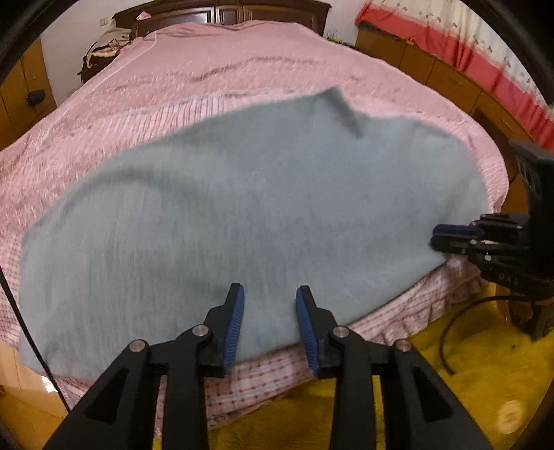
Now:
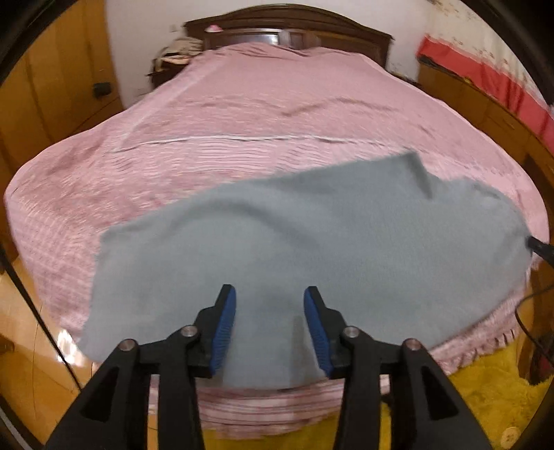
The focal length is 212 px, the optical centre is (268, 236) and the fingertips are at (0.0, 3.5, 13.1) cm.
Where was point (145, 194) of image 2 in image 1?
[53, 188]
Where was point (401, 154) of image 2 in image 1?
[317, 92]
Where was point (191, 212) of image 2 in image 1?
[82, 193]
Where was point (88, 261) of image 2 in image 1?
[13, 268]
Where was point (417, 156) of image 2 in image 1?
[338, 92]
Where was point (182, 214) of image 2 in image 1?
[75, 197]
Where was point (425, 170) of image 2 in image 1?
[351, 108]
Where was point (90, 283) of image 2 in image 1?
[17, 291]
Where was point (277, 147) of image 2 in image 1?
[177, 110]
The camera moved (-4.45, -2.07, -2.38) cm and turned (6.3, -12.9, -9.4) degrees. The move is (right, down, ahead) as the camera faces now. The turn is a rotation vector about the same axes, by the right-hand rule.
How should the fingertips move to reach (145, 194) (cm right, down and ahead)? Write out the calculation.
Same point in image 1: (53, 188)
Lens distortion: too large to triangulate
Depth ≈ 20.3 cm
Right of the camera ≈ -13.6 cm
Down from the camera ≈ -4.6 cm
Offset = (right, down, depth) − fingertips = (-13.6, -4.6, 20.3) − (0.0, 3.5, 13.1) = (-13.6, -8.1, 7.2) cm
Between the fingers? no
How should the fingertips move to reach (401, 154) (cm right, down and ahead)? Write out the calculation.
Same point in image 1: (317, 92)
Lens distortion: too large to triangulate
Depth ≈ 22.1 cm
Right of the camera ≈ 17.3 cm
Down from the camera ≈ -10.7 cm
Offset = (right, down, depth) − fingertips = (17.3, -10.7, 22.1) − (0.0, 3.5, 13.1) = (17.3, -14.2, 9.0) cm
Between the fingers? no
